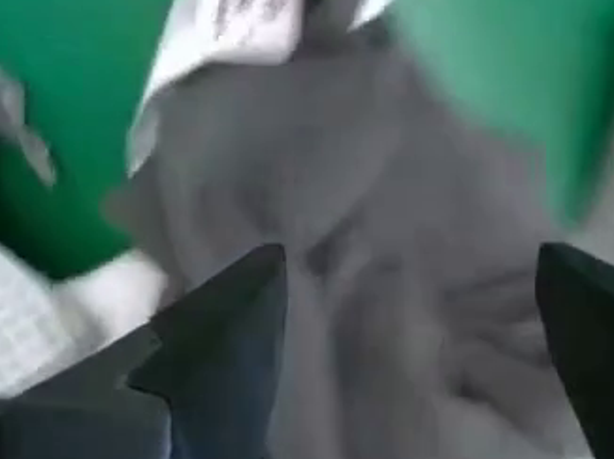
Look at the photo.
**Which way must you shift to be aligned with the dark grey towel @ (x=355, y=202): left or right? Tell me briefly.**
The dark grey towel @ (x=355, y=202) lies to the gripper's left.

**How far off is the dark grey towel @ (x=355, y=202) from whoever took this picture? Answer in mm. Tell me briefly.**
The z-distance from the camera to the dark grey towel @ (x=355, y=202) is 210 mm.

